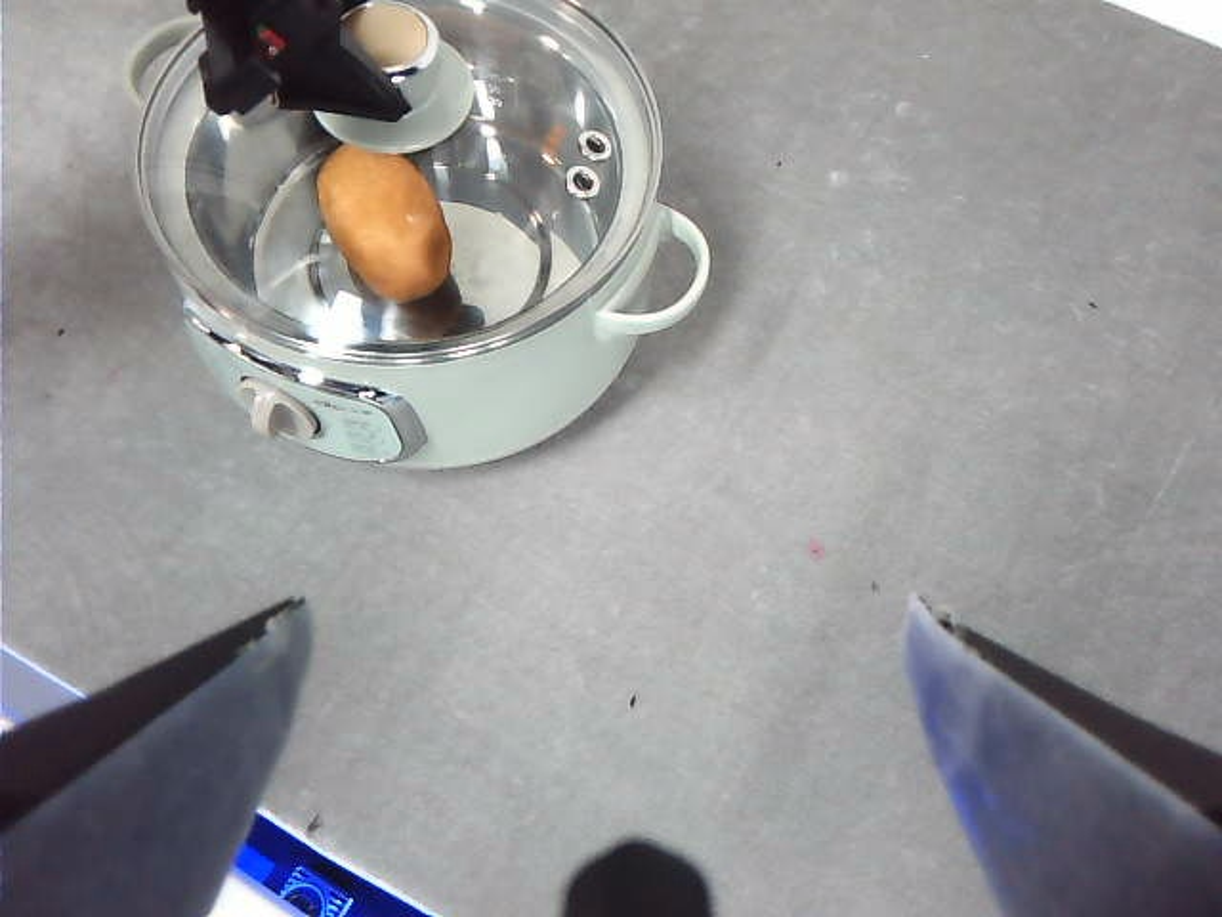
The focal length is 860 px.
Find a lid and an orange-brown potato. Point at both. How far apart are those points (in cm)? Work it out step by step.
Lid: pixel (554, 96), depth ≈ 45.0 cm
Orange-brown potato: pixel (382, 220), depth ≈ 42.3 cm
Difference across the image ≈ 10.9 cm
Depth difference = 45.0 − 42.3 = 2.7 cm
Total distance = √(difference across the image² + depth difference²) = √(10.9² + 2.7²) = 11.2 cm
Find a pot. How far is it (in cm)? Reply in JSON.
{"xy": [497, 392], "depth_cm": 40.2}
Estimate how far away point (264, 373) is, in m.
0.382
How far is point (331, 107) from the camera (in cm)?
36.2
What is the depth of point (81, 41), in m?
0.588
